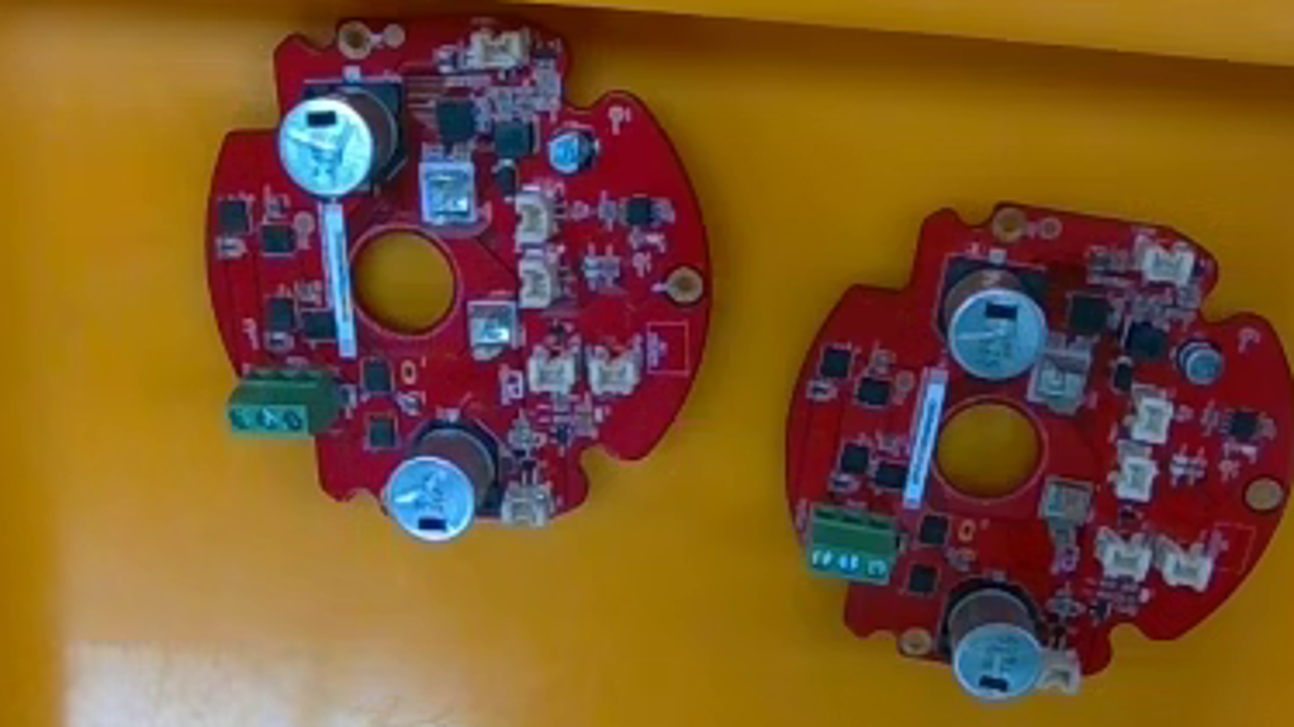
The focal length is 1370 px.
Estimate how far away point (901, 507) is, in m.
0.258
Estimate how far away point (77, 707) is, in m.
0.285
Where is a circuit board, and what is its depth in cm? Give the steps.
Pixel: (1157, 462)
Edge pixels: (848, 618), (1213, 284)
Span in the image = √((1213 − 848)² + (618 − 284)²) = 495 px
Actual span ≈ 9.1 cm
Depth = focal length × actual span ÷ span in the image = 1370 × 9.1 ÷ 495 = 25.2 cm
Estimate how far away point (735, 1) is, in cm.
17.1
